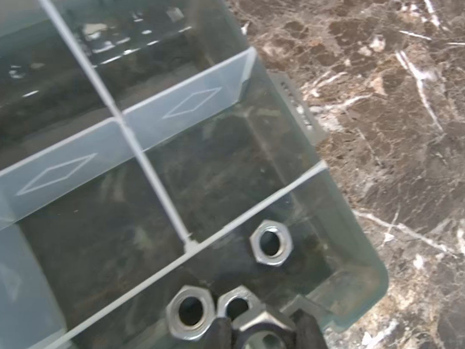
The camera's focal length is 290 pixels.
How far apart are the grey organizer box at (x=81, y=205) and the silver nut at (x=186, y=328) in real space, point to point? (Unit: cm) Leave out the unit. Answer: 8.7
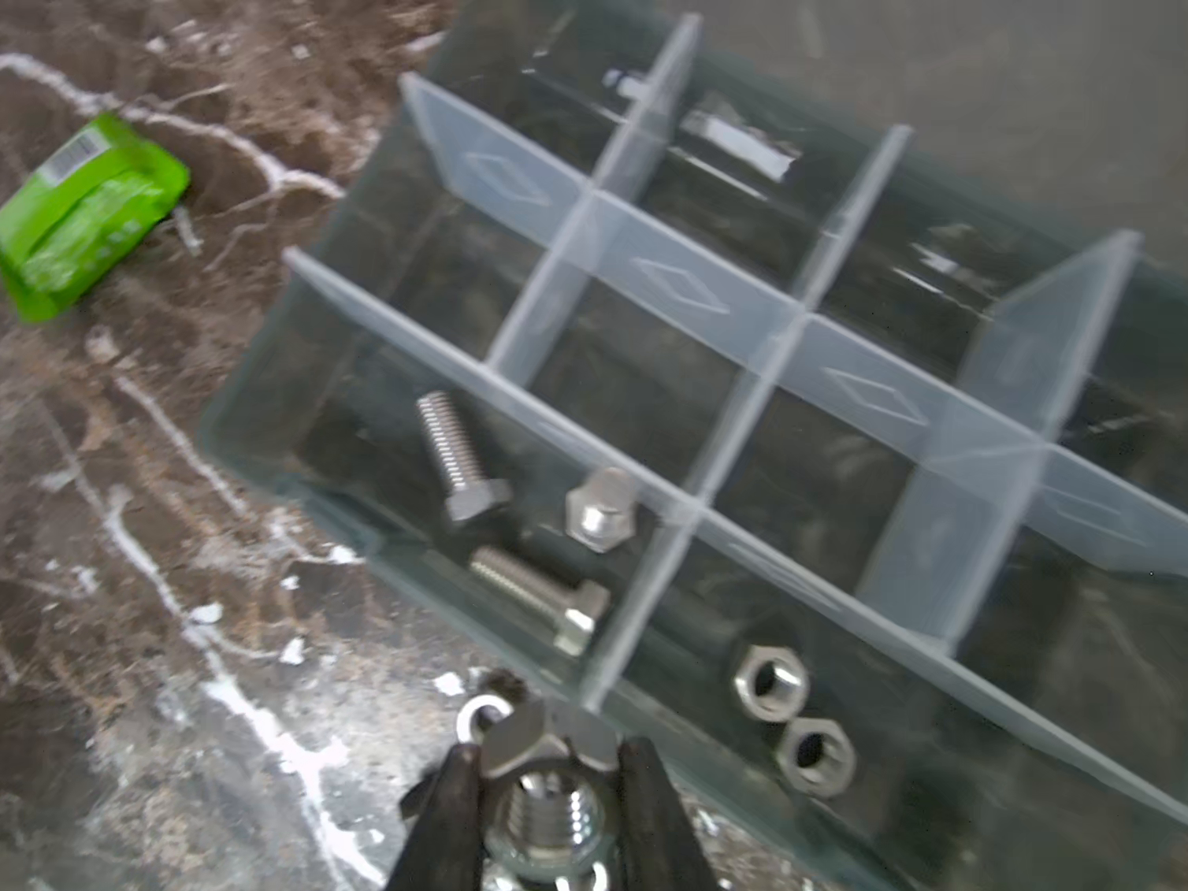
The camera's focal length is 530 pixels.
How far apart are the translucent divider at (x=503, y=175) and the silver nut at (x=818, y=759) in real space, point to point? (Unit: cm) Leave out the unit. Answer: 22.3
